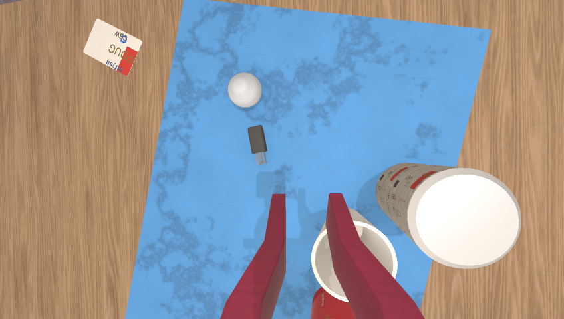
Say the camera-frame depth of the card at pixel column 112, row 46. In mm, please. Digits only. 344
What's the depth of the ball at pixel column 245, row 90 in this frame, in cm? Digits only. 26.7
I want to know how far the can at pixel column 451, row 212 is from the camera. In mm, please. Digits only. 154
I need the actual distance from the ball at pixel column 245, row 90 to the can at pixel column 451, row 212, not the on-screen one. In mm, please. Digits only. 218
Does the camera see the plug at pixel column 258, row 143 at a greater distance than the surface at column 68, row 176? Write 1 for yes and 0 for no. 0
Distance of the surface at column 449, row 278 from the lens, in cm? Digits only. 26.5
